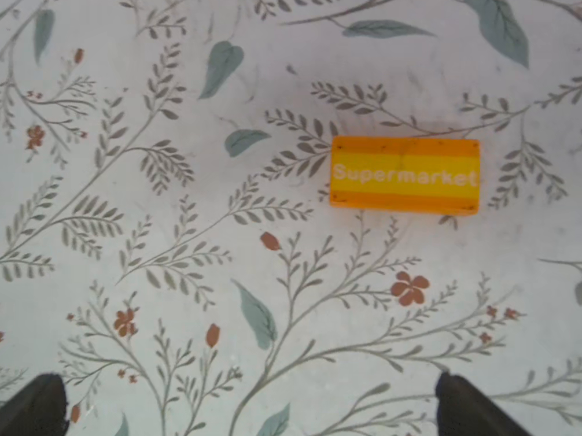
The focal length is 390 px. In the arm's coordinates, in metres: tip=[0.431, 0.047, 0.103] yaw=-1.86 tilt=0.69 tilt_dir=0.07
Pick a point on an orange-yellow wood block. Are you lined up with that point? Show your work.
Orange-yellow wood block: pixel (419, 175)
Where the gripper would land, going straight down: (302, 330)
Gap right in the picture ≈ 0.053 m
Gap up in the picture ≈ 0.062 m
Picture right, in the arm's axes = (cos(yaw), sin(yaw)) = (cos(-1.86), sin(-1.86)) = (-0.285, -0.958)
Picture up, in the arm's axes = (-sin(yaw), cos(yaw)) = (0.958, -0.285)
Move = gap right × picture right + gap up × picture up = 0.053 × (-0.285, -0.958) + 0.062 × (0.958, -0.285) = (0.044, -0.068) m
Goal = tip + move = (0.431, 0.047) + (0.044, -0.068) = (0.475, -0.021) m
Length of the move = √(0.044² + (-0.068)²) = 0.081 m
Lined up (within 0.02 m)? 0.081 ≥ 0.02, so no
